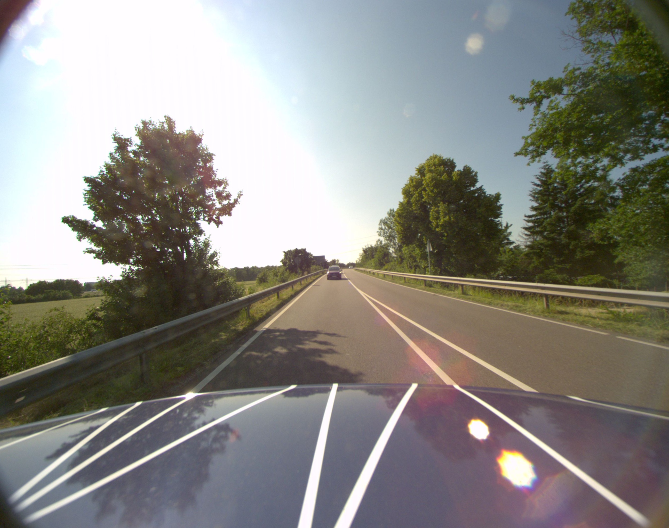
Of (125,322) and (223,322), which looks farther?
(125,322)

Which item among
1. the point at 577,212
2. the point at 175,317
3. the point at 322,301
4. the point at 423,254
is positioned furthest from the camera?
the point at 577,212

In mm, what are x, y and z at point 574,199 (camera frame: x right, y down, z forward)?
(29812, -8333, 29346)

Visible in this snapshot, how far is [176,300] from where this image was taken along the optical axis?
7787mm

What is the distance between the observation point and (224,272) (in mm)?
10449

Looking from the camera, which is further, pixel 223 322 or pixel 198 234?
pixel 198 234

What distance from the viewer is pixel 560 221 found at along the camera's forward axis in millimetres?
28858

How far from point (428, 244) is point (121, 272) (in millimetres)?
17730

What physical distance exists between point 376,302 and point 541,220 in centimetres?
3379

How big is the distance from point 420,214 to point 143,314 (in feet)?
55.1

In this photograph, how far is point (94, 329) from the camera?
248 inches

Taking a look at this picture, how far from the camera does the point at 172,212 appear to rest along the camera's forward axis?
881 cm

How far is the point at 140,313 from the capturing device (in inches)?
251

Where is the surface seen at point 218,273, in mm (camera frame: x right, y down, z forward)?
(-5427, 340, 10850)

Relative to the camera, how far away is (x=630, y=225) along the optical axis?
22.9ft

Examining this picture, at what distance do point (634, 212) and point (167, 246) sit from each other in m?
14.6

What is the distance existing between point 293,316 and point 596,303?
26.1ft

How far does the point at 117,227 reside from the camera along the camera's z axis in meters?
7.34

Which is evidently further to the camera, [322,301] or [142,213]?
[322,301]

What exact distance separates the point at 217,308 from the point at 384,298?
23.8 feet

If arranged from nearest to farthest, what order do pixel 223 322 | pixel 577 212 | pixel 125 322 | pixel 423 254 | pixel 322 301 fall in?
1. pixel 223 322
2. pixel 125 322
3. pixel 322 301
4. pixel 423 254
5. pixel 577 212

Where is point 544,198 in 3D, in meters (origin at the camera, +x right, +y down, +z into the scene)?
(26.91, -8.80, 30.29)

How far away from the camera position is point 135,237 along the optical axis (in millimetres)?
8096
